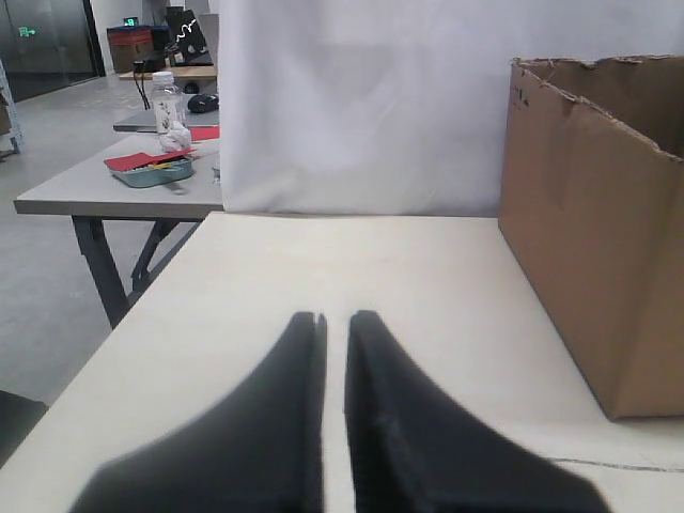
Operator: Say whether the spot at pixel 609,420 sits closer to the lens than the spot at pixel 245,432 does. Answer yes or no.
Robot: no
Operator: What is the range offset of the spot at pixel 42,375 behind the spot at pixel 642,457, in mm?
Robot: approx. 1332 mm
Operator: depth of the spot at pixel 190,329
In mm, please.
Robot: approx. 524 mm
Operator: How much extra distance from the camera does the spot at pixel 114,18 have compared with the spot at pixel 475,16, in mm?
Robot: approx. 4847 mm
